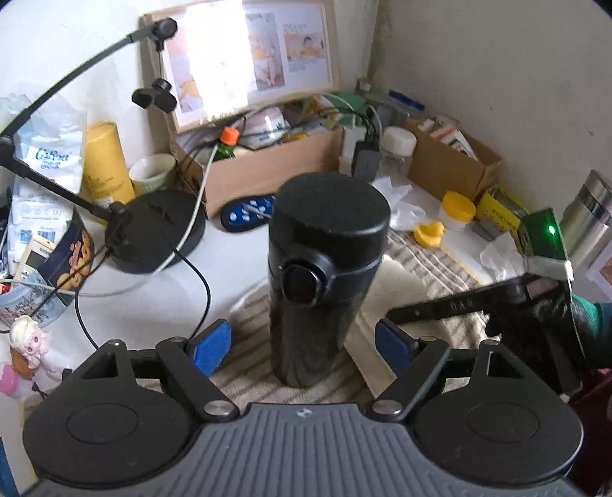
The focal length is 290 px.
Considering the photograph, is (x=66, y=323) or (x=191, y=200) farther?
(x=191, y=200)

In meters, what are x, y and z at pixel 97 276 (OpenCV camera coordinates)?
(-0.293, 0.030, 0.335)

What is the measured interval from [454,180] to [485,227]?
108 millimetres

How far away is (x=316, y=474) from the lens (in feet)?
0.135

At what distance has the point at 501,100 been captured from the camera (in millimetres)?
415

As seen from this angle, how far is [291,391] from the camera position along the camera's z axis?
0.882ft

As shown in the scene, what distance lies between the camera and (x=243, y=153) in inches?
16.40

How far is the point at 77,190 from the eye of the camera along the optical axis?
0.890 ft

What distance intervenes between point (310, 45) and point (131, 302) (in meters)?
0.558

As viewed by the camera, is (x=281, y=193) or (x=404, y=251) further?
(x=404, y=251)

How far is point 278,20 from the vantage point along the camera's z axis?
1.333 feet

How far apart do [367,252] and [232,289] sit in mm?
254

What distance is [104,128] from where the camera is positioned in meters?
0.330

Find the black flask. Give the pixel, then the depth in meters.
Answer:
(325, 268), 0.126 meters

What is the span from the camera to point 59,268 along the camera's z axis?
0.890 feet

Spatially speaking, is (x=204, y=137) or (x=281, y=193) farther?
(x=204, y=137)

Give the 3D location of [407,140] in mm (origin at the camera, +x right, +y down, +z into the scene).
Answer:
(197, -214, 483)

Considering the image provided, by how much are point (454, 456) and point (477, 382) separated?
2.9cm
